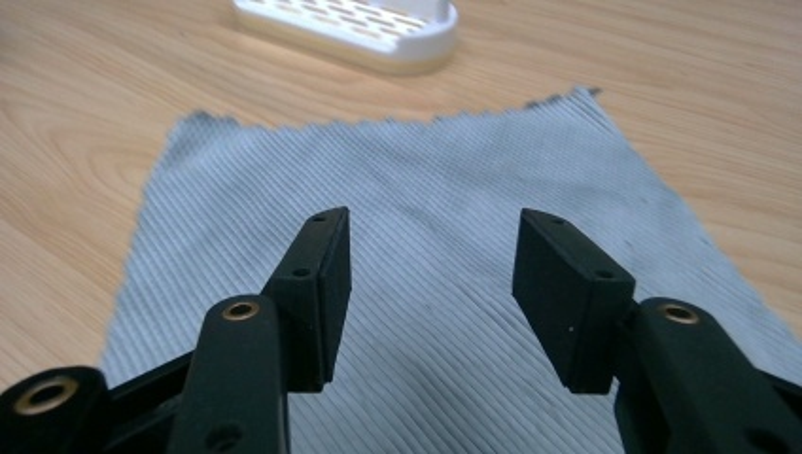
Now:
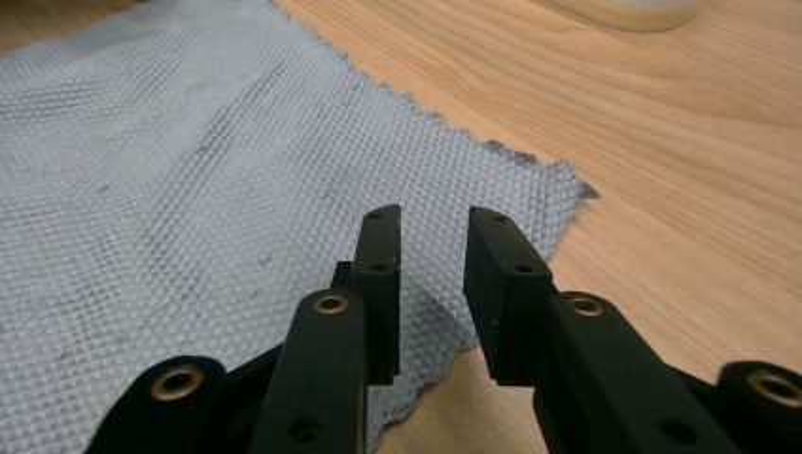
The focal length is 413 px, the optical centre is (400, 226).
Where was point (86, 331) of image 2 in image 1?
out of view
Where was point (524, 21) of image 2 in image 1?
[319, 77]
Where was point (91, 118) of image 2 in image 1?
out of view
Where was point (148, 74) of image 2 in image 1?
out of view
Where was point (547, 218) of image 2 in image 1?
hidden
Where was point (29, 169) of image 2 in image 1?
out of view
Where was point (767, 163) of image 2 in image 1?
[494, 164]
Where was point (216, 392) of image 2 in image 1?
on the gripper
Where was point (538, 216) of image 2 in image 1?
hidden
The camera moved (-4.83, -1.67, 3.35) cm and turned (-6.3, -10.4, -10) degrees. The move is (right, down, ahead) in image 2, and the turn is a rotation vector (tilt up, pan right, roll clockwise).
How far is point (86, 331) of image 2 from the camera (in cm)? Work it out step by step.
Match in image 1: out of view, so can't triangulate
Depth by eye: about 11.6 cm
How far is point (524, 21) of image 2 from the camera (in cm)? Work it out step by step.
Match in image 1: (319, 77)
Lens distortion: small
Corrected for the turn = (319, 77) rotated by (6.3, 10.4, 10) degrees = (425, 20)
Disparity in x = 425 - 524 = -99 px
Pixels from centre = 425 - 400 = 25 px
Depth = (focal length * move right - pixels from centre * move ahead) / disparity = (413 * (-4.83) - 25 * 3.35) / (-99) = (-1994.79 - 83.75) / (-99) = -2078.54 / (-99) = 21.0 cm
